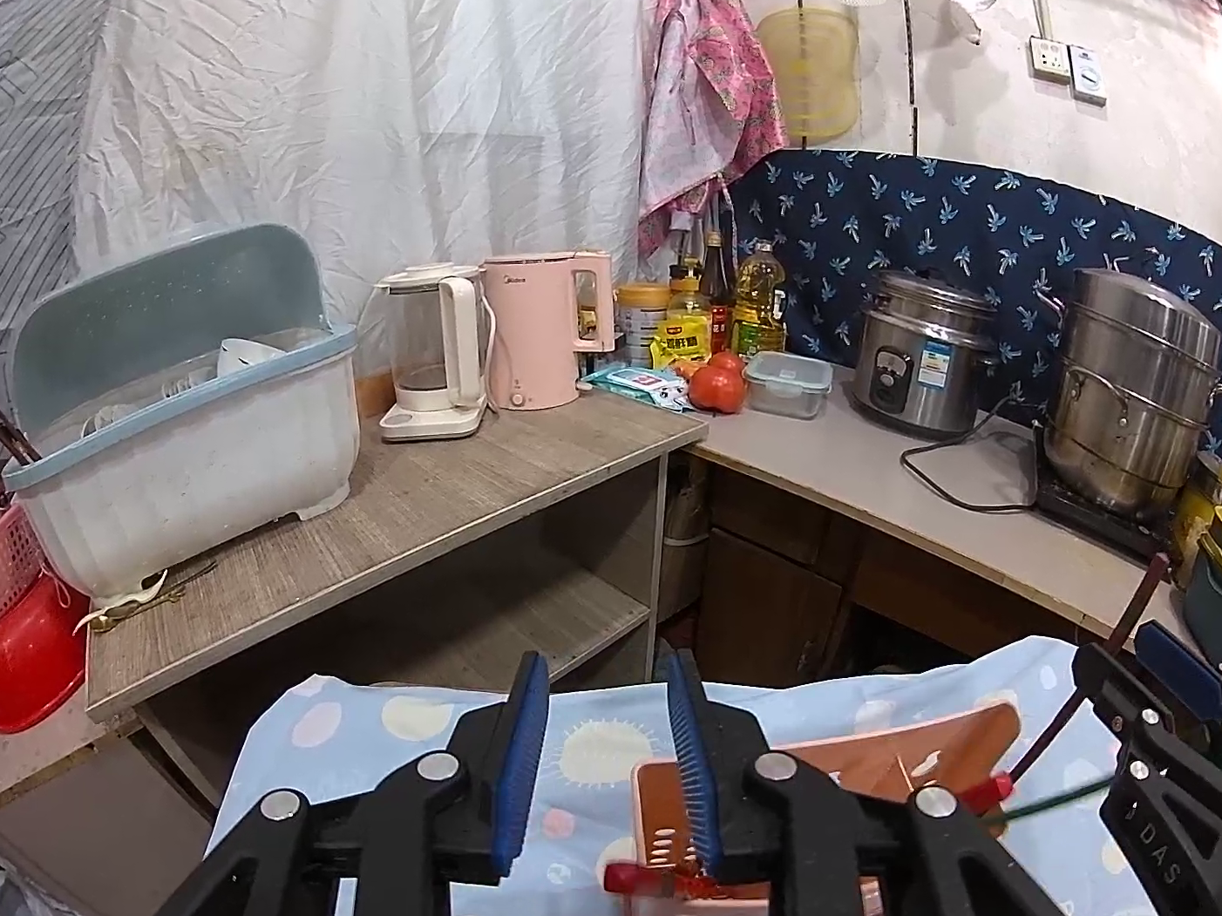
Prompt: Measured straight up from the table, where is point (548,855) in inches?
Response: 0.0 inches

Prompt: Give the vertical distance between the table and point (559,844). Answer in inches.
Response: 0.0 inches

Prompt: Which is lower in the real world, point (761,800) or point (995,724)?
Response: point (995,724)

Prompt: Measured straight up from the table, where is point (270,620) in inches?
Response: 0.8 inches

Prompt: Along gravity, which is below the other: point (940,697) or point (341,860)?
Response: point (940,697)

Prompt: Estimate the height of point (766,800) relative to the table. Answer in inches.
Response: 9.9 inches

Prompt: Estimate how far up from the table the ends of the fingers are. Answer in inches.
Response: 8.7 inches

